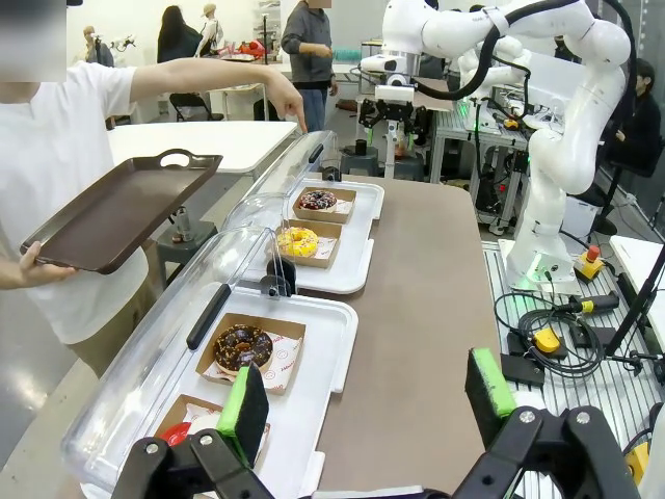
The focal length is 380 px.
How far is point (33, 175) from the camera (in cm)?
51.0
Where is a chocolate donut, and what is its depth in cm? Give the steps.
Location: (317, 200)
Endpoints: (300, 200), (337, 200)
Span in pixels = 337 − 300 = 37 px
Actual span ≈ 9.3 cm
Distance from the camera = focal length × actual span / span in pixels = 380 × 9.3 / 37 = 95.5 cm
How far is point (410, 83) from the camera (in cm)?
70.9
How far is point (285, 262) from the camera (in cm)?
67.1
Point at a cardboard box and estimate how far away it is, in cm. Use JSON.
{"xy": [343, 194], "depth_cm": 99.8}
